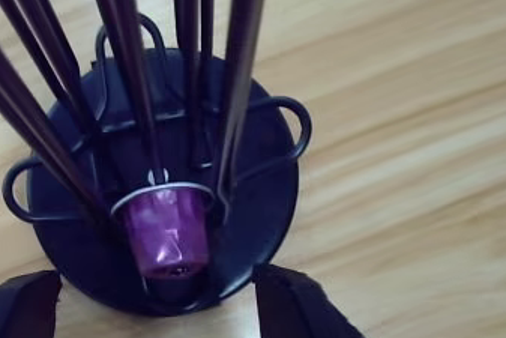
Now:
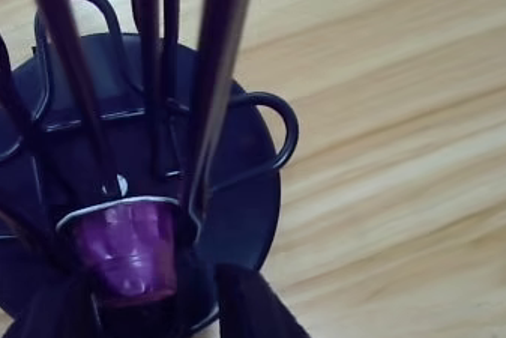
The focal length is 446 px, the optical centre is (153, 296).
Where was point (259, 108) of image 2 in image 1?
[280, 109]
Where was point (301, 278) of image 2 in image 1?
[316, 253]
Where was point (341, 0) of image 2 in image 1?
[353, 13]
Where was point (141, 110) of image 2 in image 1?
[181, 112]
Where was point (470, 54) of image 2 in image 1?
[468, 57]
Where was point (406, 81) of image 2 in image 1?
[410, 82]
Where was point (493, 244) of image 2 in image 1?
[487, 222]
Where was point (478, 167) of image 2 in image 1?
[474, 155]
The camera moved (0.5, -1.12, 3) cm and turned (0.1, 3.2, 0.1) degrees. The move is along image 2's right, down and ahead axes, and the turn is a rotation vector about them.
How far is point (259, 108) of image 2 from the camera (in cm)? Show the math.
Match in image 1: (280, 109)
Lens distortion: small
Without the rotation = (280, 109) rotated by (-0.1, -3.2, -0.1) degrees = (253, 112)
Disparity in x = 253 − 259 = -6 px, too small to triangulate
Depth by eye ≈ 15.8 cm
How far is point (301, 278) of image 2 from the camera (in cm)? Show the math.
Match in image 1: (316, 253)
Lens distortion: small
Without the rotation = (316, 253) rotated by (-0.1, -3.2, -0.1) degrees = (288, 254)
Disparity in y = 254 − 278 = -24 px
Pixels from centre = 254 − 296 = -42 px
Depth = (focal length × move down − pixels from centre × move ahead) / disparity = (446 × (-1.12) − (-42) × 3) / (-24) = (-499.52 − (-126)) / (-24) = -373.52 / (-24) = 15.6 cm
